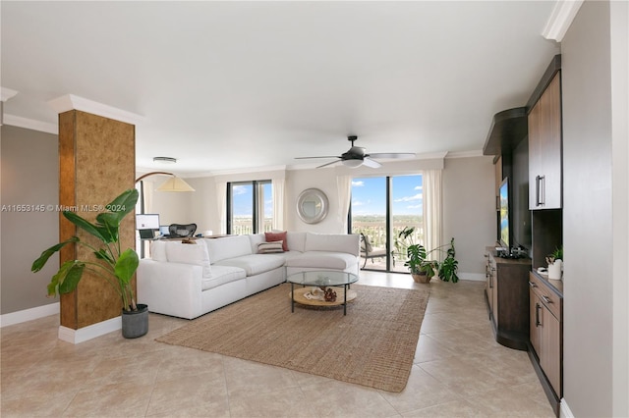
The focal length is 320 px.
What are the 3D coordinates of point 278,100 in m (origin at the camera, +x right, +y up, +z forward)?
(-0.38, 1.15, 3.34)

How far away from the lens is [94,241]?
135 inches

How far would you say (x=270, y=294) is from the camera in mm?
5062

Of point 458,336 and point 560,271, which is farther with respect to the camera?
point 458,336

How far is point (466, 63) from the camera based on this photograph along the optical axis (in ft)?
8.25

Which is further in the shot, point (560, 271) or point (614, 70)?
point (560, 271)

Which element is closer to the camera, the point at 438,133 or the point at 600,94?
the point at 600,94

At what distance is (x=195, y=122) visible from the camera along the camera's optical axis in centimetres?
411

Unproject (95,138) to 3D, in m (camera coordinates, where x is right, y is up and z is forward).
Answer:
(-2.38, 0.77, 3.44)

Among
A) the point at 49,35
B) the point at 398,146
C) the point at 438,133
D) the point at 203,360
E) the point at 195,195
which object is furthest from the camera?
the point at 195,195

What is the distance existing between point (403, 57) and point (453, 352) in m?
2.65

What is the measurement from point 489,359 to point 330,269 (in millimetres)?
3139

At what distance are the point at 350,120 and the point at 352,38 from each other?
1896 mm

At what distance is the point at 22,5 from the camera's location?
5.90 feet

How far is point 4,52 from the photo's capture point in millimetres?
2324

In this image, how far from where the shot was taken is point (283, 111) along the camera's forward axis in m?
3.69

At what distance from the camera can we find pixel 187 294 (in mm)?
3891

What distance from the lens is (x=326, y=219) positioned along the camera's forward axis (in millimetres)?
7547

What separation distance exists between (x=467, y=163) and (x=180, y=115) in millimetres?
5260

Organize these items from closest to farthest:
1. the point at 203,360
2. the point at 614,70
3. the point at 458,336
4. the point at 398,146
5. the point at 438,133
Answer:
the point at 614,70, the point at 203,360, the point at 458,336, the point at 438,133, the point at 398,146

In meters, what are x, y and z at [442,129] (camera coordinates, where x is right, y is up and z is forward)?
(1.83, 1.14, 4.50)

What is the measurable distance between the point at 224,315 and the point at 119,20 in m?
3.29

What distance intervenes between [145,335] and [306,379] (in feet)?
6.52
